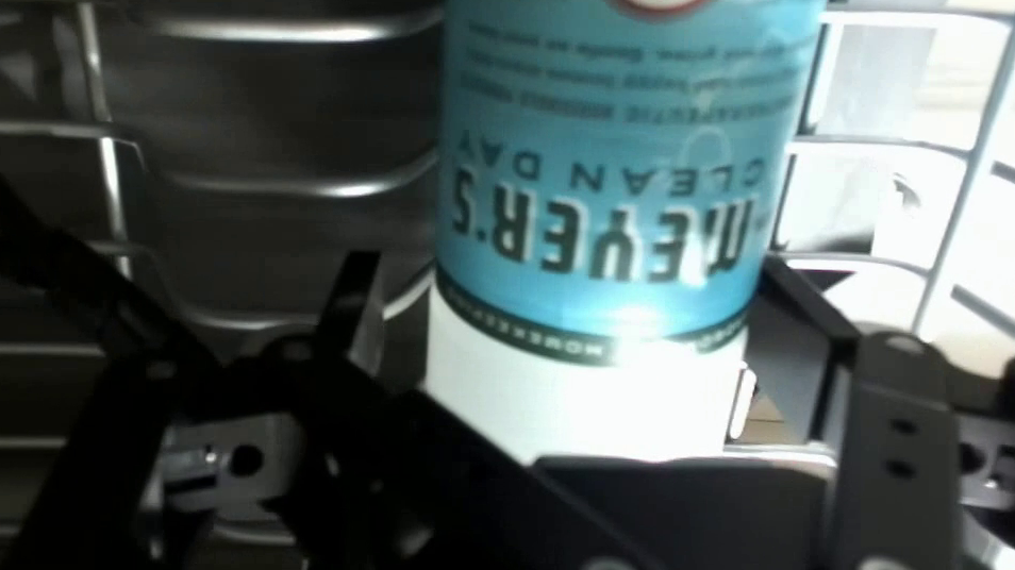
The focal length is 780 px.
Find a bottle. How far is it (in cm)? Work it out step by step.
Location: (614, 113)
Edge pixels: (440, 124), (789, 144)
Size in the image = √((789 - 440)² + (144 - 124)²) = 350 px
True size ≈ 5.8 cm
Depth = focal length × true size / size in the image = 780 × 5.8 / 350 = 12.9 cm
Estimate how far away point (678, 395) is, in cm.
13.8
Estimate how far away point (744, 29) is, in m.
0.11
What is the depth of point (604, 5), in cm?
11.2
